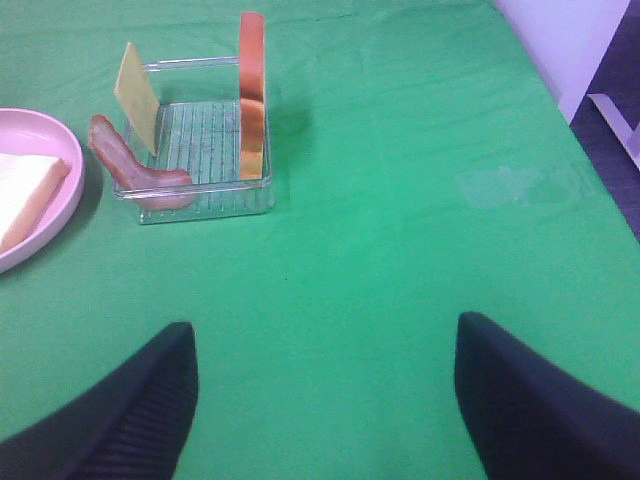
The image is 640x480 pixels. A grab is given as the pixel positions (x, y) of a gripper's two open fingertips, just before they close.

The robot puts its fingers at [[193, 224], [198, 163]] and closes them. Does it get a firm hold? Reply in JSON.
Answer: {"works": true}

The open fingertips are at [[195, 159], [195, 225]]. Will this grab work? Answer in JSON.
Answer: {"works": true}

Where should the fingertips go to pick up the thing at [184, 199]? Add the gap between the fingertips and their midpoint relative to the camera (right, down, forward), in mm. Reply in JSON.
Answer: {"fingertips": [[193, 222], [197, 164]], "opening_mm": 72, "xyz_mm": [-115, -28, 461]}

